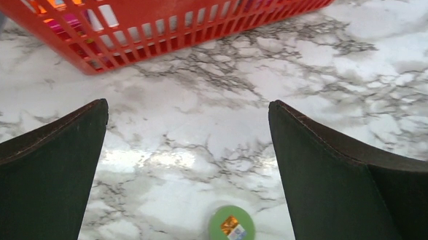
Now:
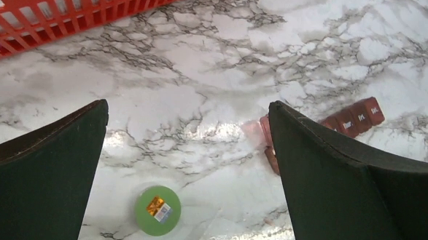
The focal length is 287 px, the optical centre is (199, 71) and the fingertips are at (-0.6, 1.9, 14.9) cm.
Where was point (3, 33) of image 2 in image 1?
[112, 48]
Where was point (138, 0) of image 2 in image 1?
[225, 24]
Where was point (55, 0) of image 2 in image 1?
[156, 22]
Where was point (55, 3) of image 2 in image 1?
[155, 24]
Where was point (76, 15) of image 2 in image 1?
[170, 36]
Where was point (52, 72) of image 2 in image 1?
[145, 86]
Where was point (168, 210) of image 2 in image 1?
[242, 232]
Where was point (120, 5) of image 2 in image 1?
[209, 28]
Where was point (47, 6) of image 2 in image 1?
[149, 27]
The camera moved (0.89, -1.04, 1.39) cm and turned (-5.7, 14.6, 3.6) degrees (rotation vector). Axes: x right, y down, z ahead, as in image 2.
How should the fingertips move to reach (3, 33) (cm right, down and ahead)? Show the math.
In image 1: (112, 48)
Lens distortion: small, but there's too little parallax to triangulate reliably
Depth by eye: about 27.1 cm
Right of the camera: about -18.8 cm
Down from the camera: about -3.7 cm
From the fingertips = (right, down, depth) - fingertips = (-18.8, -3.7, 27.1) - (-0.6, 1.9, 14.9) = (-18.2, -5.6, 12.2) cm
Between the fingers? no
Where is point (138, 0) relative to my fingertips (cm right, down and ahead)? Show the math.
In image 1: (225, 24)
Lens distortion: small
With the camera's turn undone = (225, 24) rotated by (5.7, -14.6, -3.6) degrees = (147, -6)
Disparity in x = 147 - 138 = 9 px, too small to triangulate
Depth by eye: about 34.1 cm
Right of the camera = (x - centre x) * depth / focal length = (138 - 199) * 34.1 / 287 = -7.2 cm
Down from the camera = (y - centre y) * depth / focal length = (0 - 71) * 34.1 / 287 = -8.4 cm
From the fingertips = (right, down, depth) - fingertips = (-7.2, -8.4, 34.1) - (-0.6, 1.9, 14.9) = (-6.6, -10.3, 19.2) cm
Between the fingers? no
